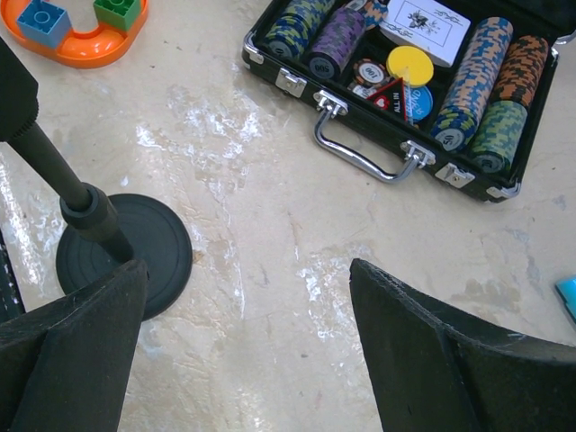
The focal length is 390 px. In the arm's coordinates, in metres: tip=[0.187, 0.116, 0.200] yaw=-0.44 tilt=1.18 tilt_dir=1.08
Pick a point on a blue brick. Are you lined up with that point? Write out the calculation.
Blue brick: pixel (43, 22)
Spot straight below the gripper: (216, 334)
Offset right in the image: about -0.167 m
Offset up in the image: about 0.261 m
Image right, in the arm's axes = (cos(yaw), sin(yaw)) = (cos(-0.44), sin(-0.44)) = (0.905, -0.426)
Image up, in the arm's axes = (-sin(yaw), cos(yaw)) = (0.426, 0.905)
Move = offset right * image right + offset up * image up = -0.167 * (0.905, -0.426) + 0.261 * (0.426, 0.905) = (-0.040, 0.307) m
Goal = tip + move = (0.187, 0.116) + (-0.040, 0.307) = (0.147, 0.423) m
Length of the move = sqrt((-0.040)^2 + 0.307^2) = 0.310 m
Lined up (within 0.02 m)? 0.310 >= 0.02, so no
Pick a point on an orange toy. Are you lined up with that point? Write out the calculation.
Orange toy: pixel (88, 49)
Spot straight below the gripper: (216, 334)
Offset right in the image: about -0.133 m
Offset up in the image: about 0.257 m
Image right, in the arm's axes = (cos(yaw), sin(yaw)) = (cos(-0.44), sin(-0.44)) = (0.905, -0.426)
Image up, in the arm's axes = (-sin(yaw), cos(yaw)) = (0.426, 0.905)
Move = offset right * image right + offset up * image up = -0.133 * (0.905, -0.426) + 0.257 * (0.426, 0.905) = (-0.011, 0.289) m
Goal = tip + move = (0.187, 0.116) + (-0.011, 0.289) = (0.176, 0.405) m
Length of the move = sqrt((-0.011)^2 + 0.289^2) = 0.289 m
Lined up (within 0.02 m)? 0.289 >= 0.02, so no
